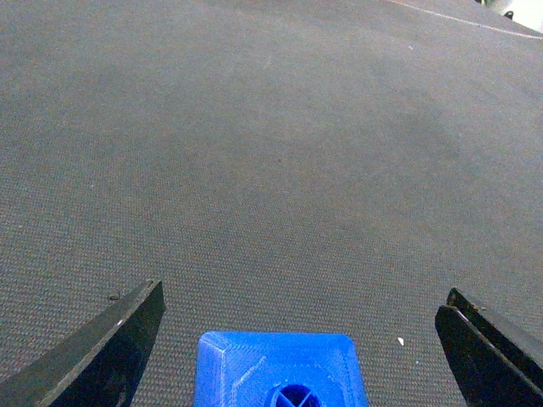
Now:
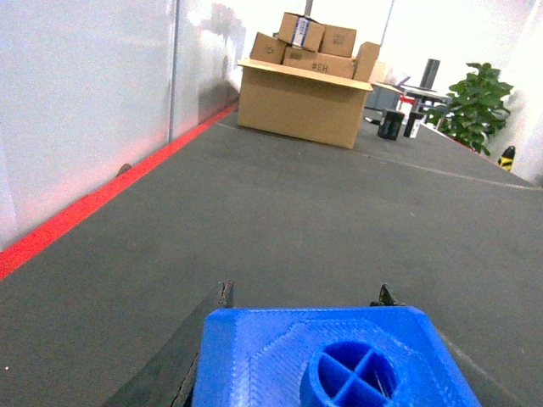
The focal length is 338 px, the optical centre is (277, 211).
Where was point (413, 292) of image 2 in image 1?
[421, 118]
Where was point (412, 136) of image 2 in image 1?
out of view
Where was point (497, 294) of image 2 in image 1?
[520, 125]
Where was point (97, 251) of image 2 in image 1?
out of view
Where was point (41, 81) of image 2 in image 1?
out of view
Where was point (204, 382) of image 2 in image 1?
on the gripper
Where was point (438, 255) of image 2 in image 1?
[447, 86]
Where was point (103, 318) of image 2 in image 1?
out of view
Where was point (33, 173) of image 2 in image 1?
out of view
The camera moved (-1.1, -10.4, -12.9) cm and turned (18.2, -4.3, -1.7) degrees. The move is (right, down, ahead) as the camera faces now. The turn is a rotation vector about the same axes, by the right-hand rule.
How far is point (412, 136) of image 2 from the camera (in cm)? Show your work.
In image 1: out of view, so can't triangulate
Depth ≈ 188.5 cm
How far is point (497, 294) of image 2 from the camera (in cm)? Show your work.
In image 1: (520, 125)
Lens distortion: small
Corrected for the turn = (520, 125) rotated by (-18.2, 4.3, 1.7) degrees = (554, 240)
Shift in x = 554 - 497 = 57 px
Pixels from centre = 554 - 277 = 277 px
Depth = (focal length · move right - pixels from centre · move ahead) / shift = (338 · (-1.1) - 277 · (-12.9)) / 57 = (-371.8 - (-3573.3)) / 57 = 3201.5 / 57 = 56.2 cm
